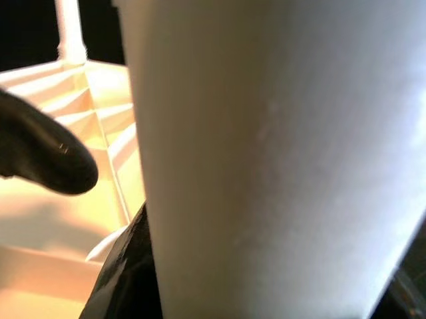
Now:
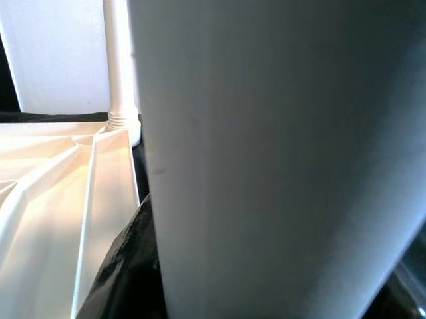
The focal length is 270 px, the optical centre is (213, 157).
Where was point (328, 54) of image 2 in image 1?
out of view
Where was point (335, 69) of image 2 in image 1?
out of view
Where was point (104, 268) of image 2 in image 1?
on the gripper
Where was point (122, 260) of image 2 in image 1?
on the gripper
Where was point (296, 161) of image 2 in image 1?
out of view
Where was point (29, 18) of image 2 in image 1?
out of view
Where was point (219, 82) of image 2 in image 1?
out of view
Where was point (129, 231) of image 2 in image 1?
on the gripper
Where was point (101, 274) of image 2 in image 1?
on the gripper
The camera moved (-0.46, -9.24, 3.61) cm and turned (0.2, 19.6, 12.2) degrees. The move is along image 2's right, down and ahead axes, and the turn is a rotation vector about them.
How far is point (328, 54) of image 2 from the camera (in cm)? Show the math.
Match in image 1: out of view, so can't triangulate
Depth by eye ≈ 4.1 cm
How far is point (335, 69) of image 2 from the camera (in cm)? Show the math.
Match in image 1: out of view, so can't triangulate
Depth by eye ≈ 4.2 cm
